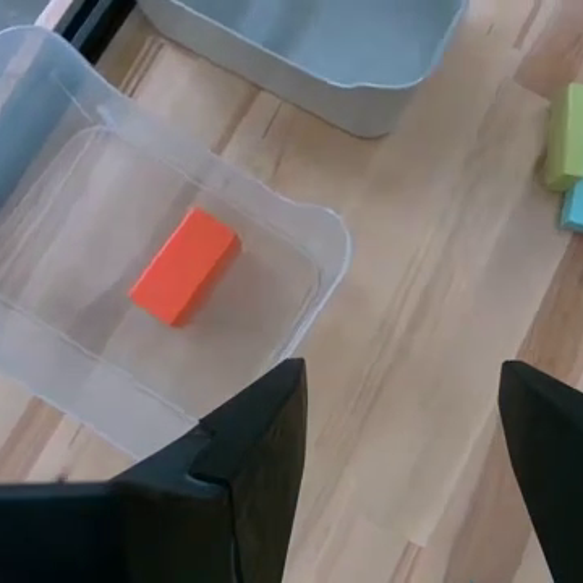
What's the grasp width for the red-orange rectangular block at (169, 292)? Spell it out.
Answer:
three centimetres
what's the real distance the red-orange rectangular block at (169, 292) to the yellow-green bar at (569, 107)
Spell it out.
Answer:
twenty-seven centimetres
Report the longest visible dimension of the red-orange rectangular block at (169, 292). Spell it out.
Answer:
six centimetres
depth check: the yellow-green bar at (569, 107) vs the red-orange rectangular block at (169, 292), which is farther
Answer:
the yellow-green bar
